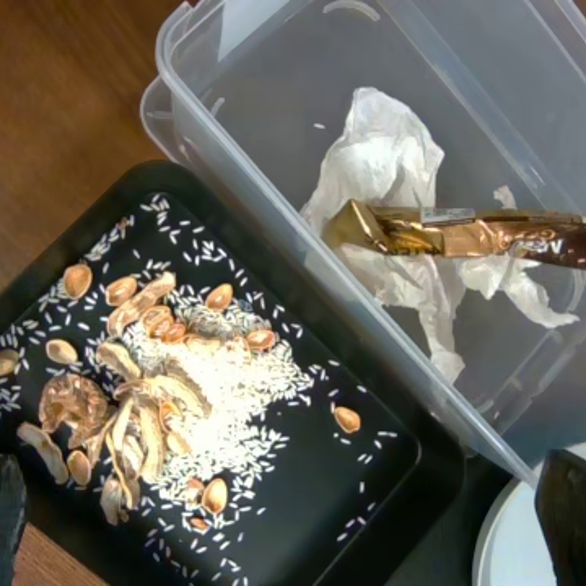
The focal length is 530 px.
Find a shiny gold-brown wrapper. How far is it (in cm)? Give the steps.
Pixel: (547, 236)
Edge pixels: (473, 256), (477, 212)
Size in the image = √((477 - 473)² + (256 - 212)²) = 44 px
True size ≈ 2.5 cm
Distance from the camera = focal length · true size / size in the image = 530 · 2.5 / 44 = 30.1 cm
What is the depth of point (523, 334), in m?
0.38
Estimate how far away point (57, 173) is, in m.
0.31
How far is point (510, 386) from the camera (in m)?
0.38
